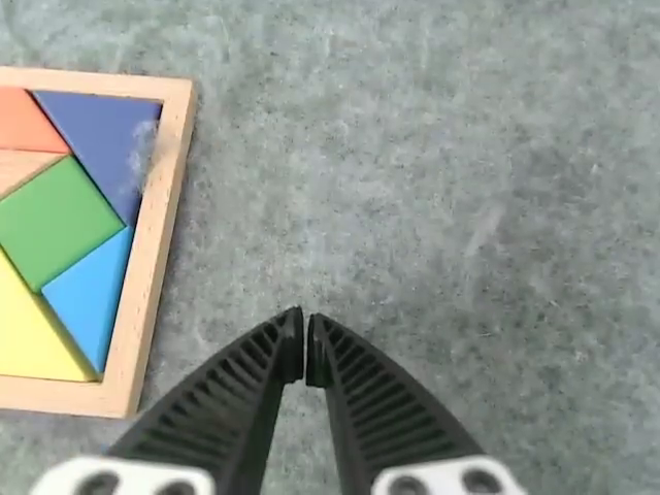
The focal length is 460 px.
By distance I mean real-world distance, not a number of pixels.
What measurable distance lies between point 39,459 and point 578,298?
181 millimetres

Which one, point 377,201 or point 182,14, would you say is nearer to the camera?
point 377,201

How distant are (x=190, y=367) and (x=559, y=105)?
0.538ft

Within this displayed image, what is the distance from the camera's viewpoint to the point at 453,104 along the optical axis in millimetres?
179

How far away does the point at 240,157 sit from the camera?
0.573ft

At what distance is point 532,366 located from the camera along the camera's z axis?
150mm

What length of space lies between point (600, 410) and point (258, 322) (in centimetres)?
11.3

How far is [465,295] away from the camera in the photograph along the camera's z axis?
0.157 meters

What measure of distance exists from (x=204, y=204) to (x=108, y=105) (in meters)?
0.052

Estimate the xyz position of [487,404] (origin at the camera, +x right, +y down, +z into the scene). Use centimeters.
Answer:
(4.6, 4.9, 14.7)

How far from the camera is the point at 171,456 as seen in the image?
0.078 m

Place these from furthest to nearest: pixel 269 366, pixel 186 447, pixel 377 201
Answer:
1. pixel 377 201
2. pixel 269 366
3. pixel 186 447

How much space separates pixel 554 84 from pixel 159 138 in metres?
0.150

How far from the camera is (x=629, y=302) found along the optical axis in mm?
155

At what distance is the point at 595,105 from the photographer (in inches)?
6.98

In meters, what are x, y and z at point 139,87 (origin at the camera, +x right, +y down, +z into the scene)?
(-0.076, -0.061, 0.177)

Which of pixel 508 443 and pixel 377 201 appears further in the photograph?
pixel 377 201

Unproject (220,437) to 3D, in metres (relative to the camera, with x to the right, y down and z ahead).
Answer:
(-0.021, 0.034, 0.083)

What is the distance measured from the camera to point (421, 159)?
0.173 m

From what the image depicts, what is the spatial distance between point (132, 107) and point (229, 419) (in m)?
0.132

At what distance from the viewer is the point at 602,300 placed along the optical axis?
0.156 meters

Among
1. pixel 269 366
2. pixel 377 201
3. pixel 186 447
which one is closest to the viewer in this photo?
pixel 186 447

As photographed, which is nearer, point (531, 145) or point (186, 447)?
point (186, 447)
